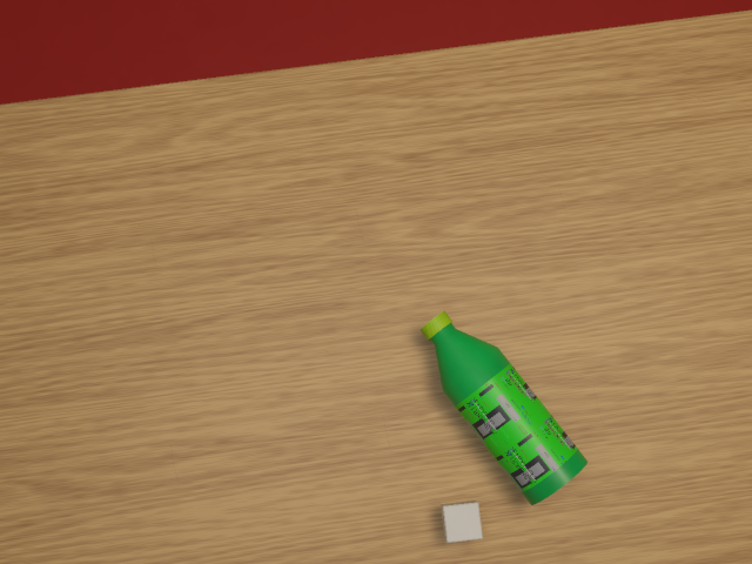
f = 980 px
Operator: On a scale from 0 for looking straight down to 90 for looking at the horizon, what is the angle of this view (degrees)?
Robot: 10
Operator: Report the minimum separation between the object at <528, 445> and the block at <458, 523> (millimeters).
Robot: 37
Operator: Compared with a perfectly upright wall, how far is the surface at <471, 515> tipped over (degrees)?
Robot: 90
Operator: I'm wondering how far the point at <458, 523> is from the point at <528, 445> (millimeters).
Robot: 99
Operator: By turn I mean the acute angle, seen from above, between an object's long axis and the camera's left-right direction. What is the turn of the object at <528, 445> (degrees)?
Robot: 53
